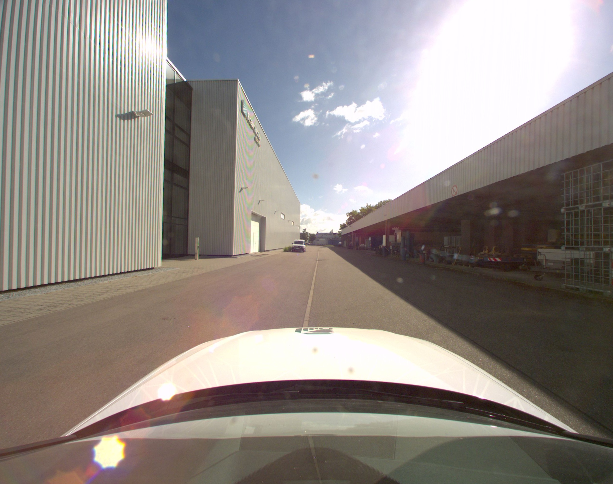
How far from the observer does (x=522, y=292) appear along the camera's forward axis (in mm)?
6667

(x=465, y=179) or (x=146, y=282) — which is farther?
(x=465, y=179)

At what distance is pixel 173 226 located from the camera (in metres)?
18.8

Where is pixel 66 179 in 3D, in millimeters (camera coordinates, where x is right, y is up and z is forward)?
(-6765, 1671, 6360)

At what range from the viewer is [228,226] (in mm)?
18700

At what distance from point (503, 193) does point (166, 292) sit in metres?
21.0

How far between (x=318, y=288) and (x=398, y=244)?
60.7 feet

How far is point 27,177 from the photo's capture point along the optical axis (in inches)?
215

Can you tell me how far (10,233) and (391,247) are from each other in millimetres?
23253

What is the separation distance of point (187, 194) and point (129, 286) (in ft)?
46.3

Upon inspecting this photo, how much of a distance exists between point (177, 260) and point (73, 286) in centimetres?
937

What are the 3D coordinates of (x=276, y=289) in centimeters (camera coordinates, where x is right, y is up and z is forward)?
(-107, -152, 722)

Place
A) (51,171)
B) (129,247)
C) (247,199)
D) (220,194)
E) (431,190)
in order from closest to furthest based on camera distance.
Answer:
(51,171), (129,247), (431,190), (220,194), (247,199)

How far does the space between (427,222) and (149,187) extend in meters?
38.1

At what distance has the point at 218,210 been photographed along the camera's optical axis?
61.5 ft

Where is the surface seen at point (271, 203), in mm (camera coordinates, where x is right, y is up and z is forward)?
(-5597, 5171, 32479)

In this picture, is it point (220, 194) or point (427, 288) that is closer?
point (427, 288)

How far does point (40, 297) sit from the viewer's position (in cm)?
520

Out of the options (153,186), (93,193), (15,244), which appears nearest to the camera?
(15,244)

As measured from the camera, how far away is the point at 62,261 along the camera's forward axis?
628 cm

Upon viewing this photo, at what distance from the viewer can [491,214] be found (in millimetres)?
25113

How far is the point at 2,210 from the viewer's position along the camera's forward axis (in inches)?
199

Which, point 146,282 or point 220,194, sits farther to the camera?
point 220,194
